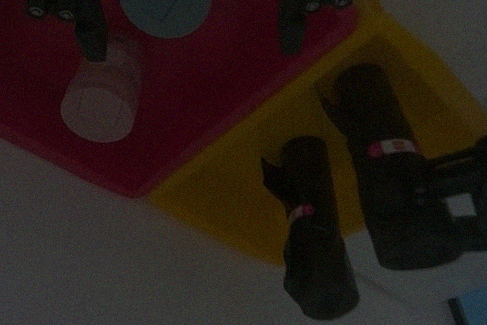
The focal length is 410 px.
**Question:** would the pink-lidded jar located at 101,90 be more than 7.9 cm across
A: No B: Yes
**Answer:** A

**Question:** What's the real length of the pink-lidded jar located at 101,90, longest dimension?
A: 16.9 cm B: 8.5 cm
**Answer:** B

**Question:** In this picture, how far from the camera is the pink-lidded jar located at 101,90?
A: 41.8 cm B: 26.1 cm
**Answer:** B

